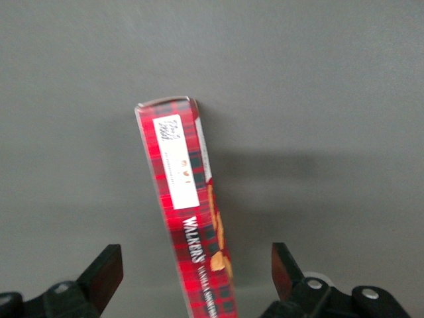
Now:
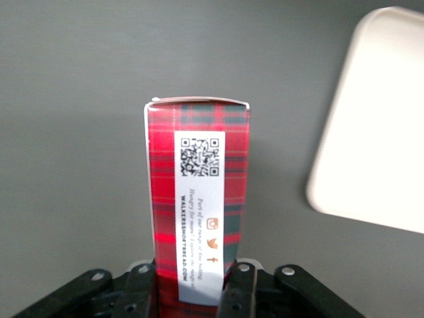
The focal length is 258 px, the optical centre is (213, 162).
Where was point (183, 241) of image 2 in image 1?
moved
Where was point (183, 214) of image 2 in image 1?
moved
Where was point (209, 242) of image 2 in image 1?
moved
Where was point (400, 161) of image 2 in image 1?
out of view
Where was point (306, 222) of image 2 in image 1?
out of view
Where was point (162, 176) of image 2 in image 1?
moved
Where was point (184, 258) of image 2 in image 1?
moved
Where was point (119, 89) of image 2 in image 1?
[253, 45]
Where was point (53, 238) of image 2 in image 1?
hidden
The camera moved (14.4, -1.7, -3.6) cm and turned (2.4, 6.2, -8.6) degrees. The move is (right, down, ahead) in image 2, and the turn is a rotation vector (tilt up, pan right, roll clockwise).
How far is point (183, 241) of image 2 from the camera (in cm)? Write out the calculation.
In image 1: it moved, so can't triangulate
Estimated depth ≈ 10.5 cm
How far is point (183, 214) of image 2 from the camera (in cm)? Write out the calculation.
In image 1: it moved, so can't triangulate
Estimated depth ≈ 10.2 cm
